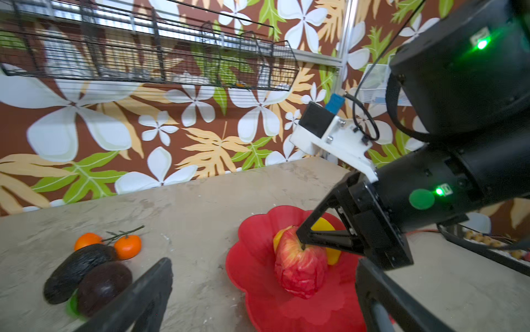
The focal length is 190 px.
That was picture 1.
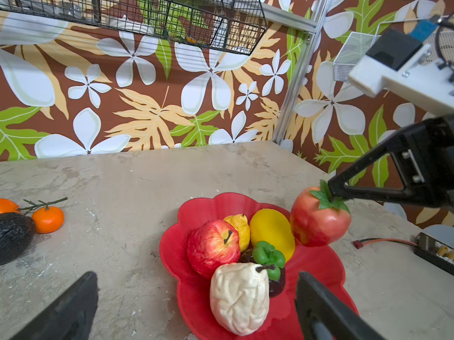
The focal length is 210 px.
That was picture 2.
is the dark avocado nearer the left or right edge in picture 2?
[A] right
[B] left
[B] left
